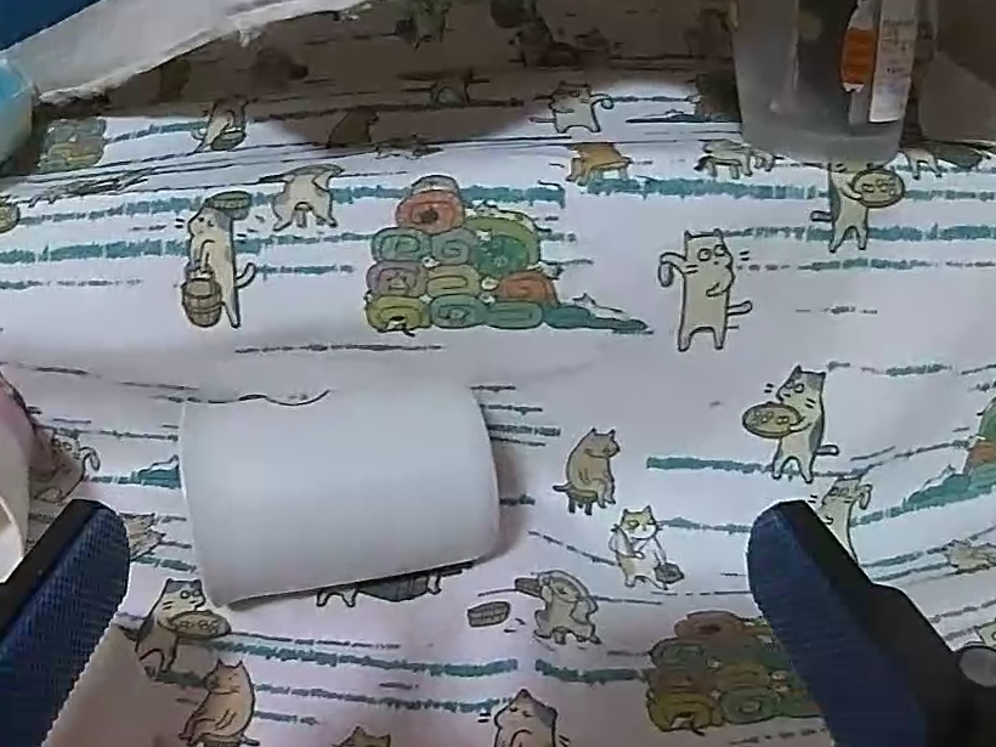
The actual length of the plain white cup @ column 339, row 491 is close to 11.0 centimetres.
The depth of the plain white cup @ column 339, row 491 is 25.0 centimetres.
